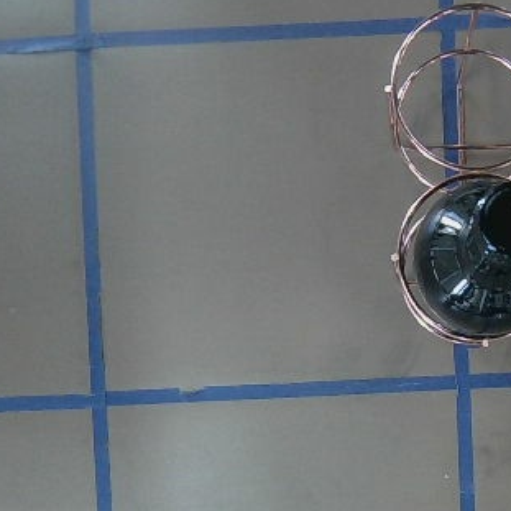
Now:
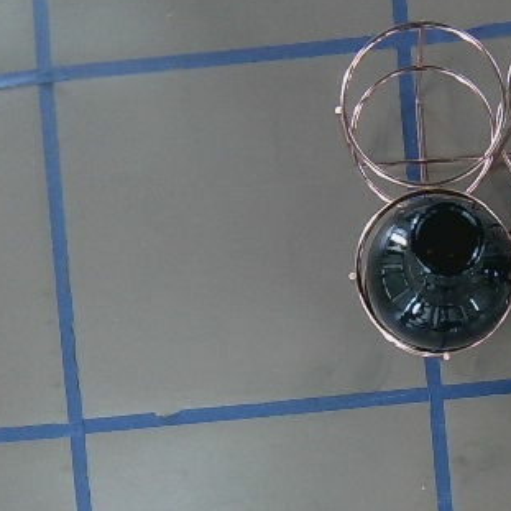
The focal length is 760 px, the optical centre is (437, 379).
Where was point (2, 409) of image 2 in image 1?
[24, 378]
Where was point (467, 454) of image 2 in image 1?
[492, 444]
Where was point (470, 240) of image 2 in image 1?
out of view
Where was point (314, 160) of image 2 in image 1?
[352, 140]
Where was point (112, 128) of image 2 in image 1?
[148, 99]
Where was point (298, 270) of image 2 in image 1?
[330, 251]
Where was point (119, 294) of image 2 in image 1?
[148, 267]
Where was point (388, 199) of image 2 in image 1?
[430, 183]
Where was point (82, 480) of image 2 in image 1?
[103, 453]
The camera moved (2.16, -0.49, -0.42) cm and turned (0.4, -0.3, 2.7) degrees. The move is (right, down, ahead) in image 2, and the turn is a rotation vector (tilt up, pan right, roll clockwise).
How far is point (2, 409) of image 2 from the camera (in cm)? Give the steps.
Match in image 1: (24, 378)
Lens distortion: small
With the camera's turn undone = (24, 378) rotated by (-0.4, 0.3, -2.7) degrees = (30, 403)
Disparity in x = 30 - 2 = 28 px
Pixels from centre = 30 - 437 = -407 px
Depth = (focal length × move right - pixels from centre × move ahead) / disparity = (760 × 2.16 - (-407) × (-0.42)) / 28 = (1641.6 - 170.94) / 28 = 1470.66 / 28 = 52.5 cm
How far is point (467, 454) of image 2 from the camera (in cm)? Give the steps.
Match in image 1: (492, 444)
Lens distortion: small
With the camera's turn undone = (492, 444) rotated by (-0.4, 0.3, -2.7) degrees = (499, 447)
Disparity in x = 499 - 467 = 32 px
Pixels from centre = 499 - 437 = 62 px
Depth = (focal length × move right - pixels from centre × move ahead) / disparity = (760 × 2.16 - 62 × (-0.42)) / 32 = (1641.6 - (-26.04)) / 32 = 1667.64 / 32 = 52.1 cm
